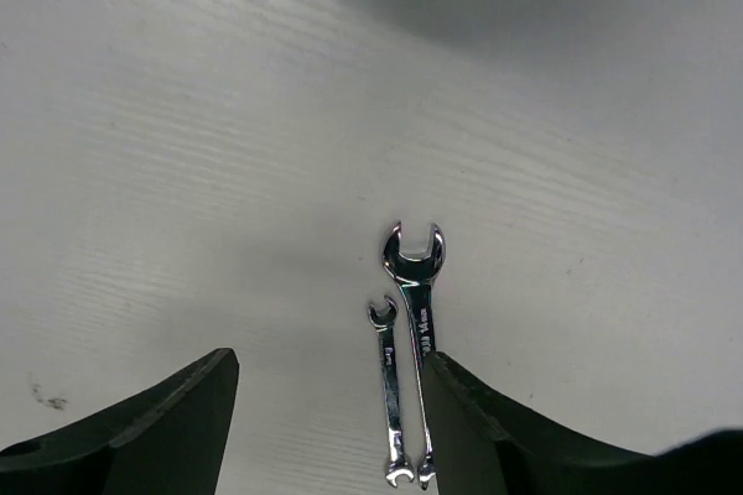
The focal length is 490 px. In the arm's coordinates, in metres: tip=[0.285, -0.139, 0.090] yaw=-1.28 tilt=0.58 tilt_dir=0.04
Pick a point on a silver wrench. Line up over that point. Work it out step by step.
Silver wrench: pixel (399, 467)
Spot straight below the gripper: (309, 291)
Error right in the picture: about 0.046 m
Error up in the picture: about -0.099 m
Picture right, in the arm's axes = (cos(yaw), sin(yaw)) = (cos(-1.28), sin(-1.28)) = (0.287, -0.958)
Picture up, in the arm's axes = (-sin(yaw), cos(yaw)) = (0.958, 0.287)
Move = error right * picture right + error up * picture up = 0.046 * (0.287, -0.958) + (-0.099) * (0.958, 0.287) = (-0.082, -0.072) m
Goal = tip + move = (0.285, -0.139) + (-0.082, -0.072) = (0.203, -0.211) m
Distance to move = sqrt((-0.082)^2 + (-0.072)^2) = 0.109 m
Lined up to begin with (within 0.02 m)? 0.109 >= 0.02, so no
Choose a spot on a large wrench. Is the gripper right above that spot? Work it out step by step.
Large wrench: pixel (414, 272)
Spot straight below the gripper: (309, 291)
Error right in the picture: about 0.047 m
Error up in the picture: about 0.008 m
Picture right, in the arm's axes = (cos(yaw), sin(yaw)) = (cos(-1.28), sin(-1.28)) = (0.287, -0.958)
Picture up, in the arm's axes = (-sin(yaw), cos(yaw)) = (0.958, 0.287)
Move = error right * picture right + error up * picture up = 0.047 * (0.287, -0.958) + 0.008 * (0.958, 0.287) = (0.021, -0.043) m
Goal = tip + move = (0.285, -0.139) + (0.021, -0.043) = (0.306, -0.182) m
Distance to move = sqrt(0.021^2 + (-0.043)^2) = 0.048 m
Lined up (within 0.02 m)? 0.048 >= 0.02, so no
